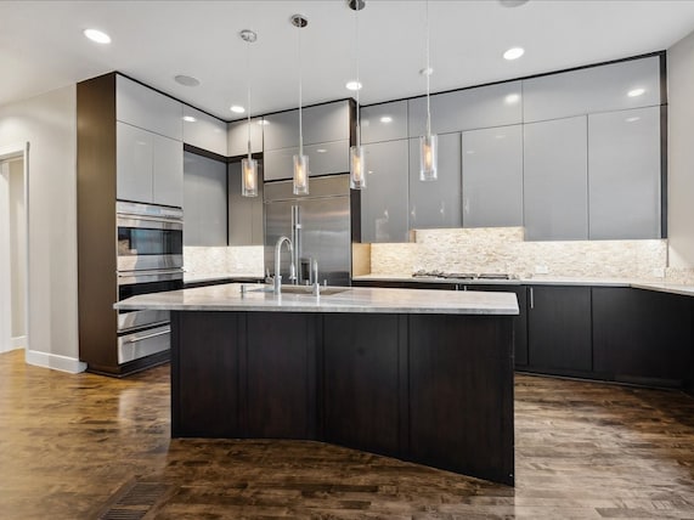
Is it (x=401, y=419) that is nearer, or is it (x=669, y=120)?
(x=401, y=419)

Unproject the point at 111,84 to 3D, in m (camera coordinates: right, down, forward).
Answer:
(-2.39, -1.79, 4.20)

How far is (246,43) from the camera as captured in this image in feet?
11.9

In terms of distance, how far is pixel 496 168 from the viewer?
4.47 metres

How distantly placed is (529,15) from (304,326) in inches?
117

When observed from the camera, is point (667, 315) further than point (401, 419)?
Yes

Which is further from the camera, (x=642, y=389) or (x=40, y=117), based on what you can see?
(x=40, y=117)

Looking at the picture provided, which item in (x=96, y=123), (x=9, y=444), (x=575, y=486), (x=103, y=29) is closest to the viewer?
(x=575, y=486)

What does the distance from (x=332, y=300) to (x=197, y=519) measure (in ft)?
4.14

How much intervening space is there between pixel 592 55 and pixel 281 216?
3.81m

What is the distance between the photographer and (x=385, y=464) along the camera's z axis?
7.73ft

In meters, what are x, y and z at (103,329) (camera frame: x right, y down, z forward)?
(-2.51, 0.72, 4.28)

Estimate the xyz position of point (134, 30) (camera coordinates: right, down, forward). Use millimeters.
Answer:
(-1761, -1904, 3427)

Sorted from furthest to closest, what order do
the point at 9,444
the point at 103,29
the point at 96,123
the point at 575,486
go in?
the point at 96,123, the point at 103,29, the point at 9,444, the point at 575,486

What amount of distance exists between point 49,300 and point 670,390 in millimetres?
6380

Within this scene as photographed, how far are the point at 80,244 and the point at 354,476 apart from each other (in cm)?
387

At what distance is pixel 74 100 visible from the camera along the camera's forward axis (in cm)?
449

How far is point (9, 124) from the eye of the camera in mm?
5103

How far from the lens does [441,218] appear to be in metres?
4.74

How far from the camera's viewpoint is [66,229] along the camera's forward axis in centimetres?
455

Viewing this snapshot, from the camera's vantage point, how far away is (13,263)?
18.4 ft

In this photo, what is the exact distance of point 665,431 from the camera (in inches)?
106

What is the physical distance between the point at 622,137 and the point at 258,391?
410cm
